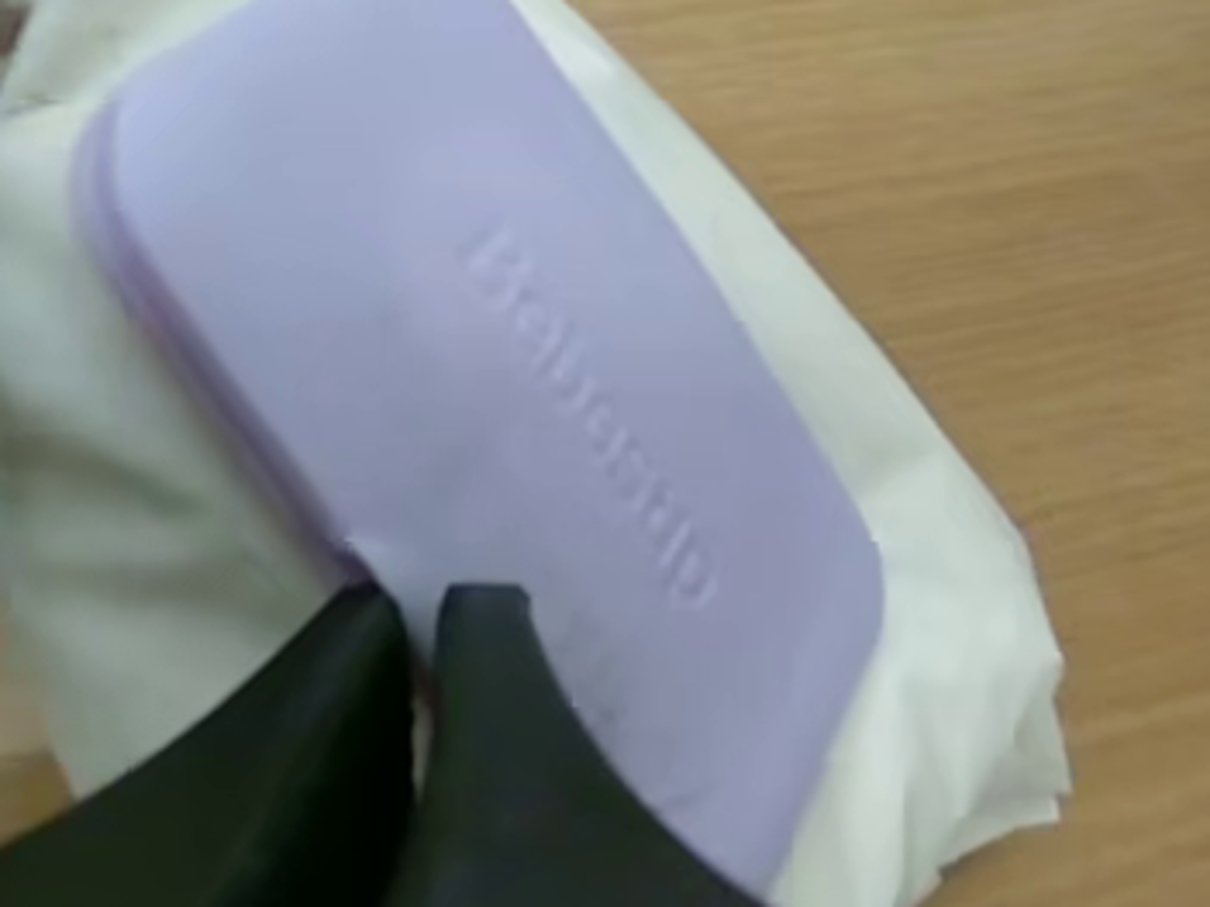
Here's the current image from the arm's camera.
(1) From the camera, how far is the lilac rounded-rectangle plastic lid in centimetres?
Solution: around 12.9 centimetres
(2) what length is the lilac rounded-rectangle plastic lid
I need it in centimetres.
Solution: around 10.2 centimetres
